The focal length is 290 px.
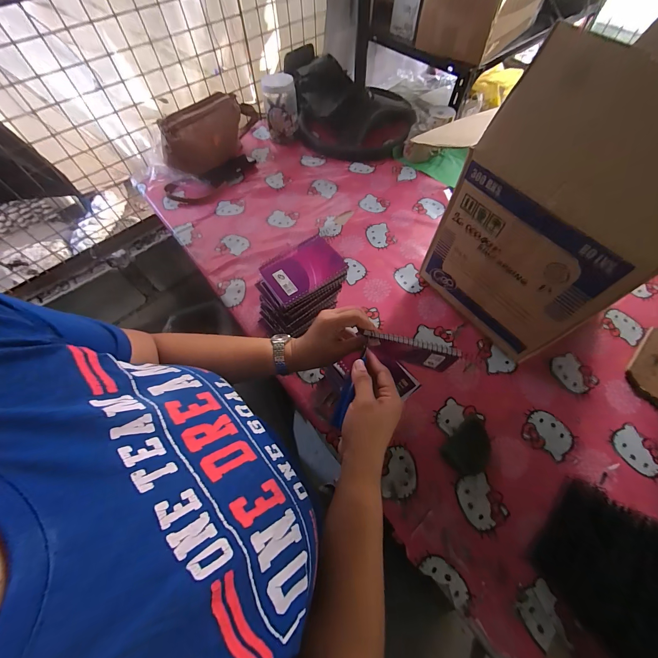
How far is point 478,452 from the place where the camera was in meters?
0.46

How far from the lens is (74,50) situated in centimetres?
66.6

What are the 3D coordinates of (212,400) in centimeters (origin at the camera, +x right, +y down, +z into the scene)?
(-11.6, 7.1, 28.7)

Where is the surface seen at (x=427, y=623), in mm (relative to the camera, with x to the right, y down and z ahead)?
(350, 1045, 1024)

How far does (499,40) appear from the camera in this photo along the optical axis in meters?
0.82

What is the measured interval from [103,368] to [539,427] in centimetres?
65.6

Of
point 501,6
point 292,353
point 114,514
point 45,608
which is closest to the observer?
point 45,608

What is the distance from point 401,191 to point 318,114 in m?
0.41

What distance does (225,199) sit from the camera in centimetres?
83.2

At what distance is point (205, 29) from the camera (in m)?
0.80

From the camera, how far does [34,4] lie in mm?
586

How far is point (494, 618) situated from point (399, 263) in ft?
2.13

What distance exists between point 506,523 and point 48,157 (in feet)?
4.29

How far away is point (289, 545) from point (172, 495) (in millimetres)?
100

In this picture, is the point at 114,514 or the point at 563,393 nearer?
the point at 114,514

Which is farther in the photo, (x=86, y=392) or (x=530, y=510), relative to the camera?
(x=530, y=510)

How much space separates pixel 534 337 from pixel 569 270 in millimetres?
143

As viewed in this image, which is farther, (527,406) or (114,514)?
(527,406)

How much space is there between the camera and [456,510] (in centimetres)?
46.9

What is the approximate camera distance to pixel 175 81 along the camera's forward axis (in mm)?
831

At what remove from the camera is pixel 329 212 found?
0.79 metres

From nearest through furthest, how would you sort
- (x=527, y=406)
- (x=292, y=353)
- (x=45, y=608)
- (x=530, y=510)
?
(x=45, y=608)
(x=292, y=353)
(x=530, y=510)
(x=527, y=406)

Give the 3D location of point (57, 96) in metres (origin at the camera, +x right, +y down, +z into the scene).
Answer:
(-0.658, -0.564, 0.699)
